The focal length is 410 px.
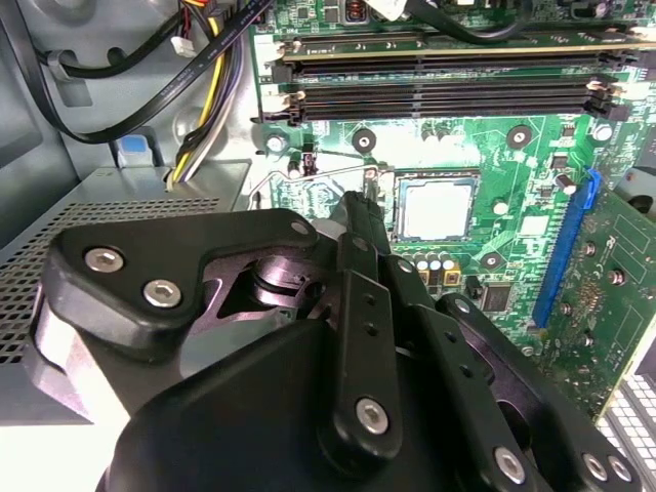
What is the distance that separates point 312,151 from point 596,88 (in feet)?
0.42

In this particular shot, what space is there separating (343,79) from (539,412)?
0.15 metres

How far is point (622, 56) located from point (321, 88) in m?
0.12

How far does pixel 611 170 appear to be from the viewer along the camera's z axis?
203mm

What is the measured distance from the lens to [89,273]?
67mm

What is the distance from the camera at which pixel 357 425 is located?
0.197ft

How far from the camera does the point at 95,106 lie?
0.20 m

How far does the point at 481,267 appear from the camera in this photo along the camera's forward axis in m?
0.24

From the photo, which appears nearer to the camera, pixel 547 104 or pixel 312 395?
pixel 312 395

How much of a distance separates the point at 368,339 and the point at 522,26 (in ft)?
0.41

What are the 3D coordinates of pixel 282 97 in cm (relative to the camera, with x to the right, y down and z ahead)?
(-1.9, -6.2, 17.3)

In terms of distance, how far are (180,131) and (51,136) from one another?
66 millimetres

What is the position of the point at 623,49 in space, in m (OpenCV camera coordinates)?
(0.117, -0.077, 0.159)

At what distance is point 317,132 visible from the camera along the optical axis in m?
0.20

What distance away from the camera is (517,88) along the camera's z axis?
18.0 cm

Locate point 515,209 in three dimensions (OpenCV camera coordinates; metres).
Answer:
(0.102, -0.019, 0.219)

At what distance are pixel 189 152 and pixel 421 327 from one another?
0.462 ft

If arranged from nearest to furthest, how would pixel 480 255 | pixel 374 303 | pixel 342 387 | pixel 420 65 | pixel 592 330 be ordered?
pixel 342 387
pixel 374 303
pixel 420 65
pixel 592 330
pixel 480 255

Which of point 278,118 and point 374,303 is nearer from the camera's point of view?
point 374,303

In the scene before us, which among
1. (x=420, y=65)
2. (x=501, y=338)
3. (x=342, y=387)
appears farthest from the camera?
(x=420, y=65)

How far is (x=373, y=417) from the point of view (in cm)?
6.3

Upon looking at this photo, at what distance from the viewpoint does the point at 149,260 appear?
7.6cm

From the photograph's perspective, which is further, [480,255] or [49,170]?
[480,255]
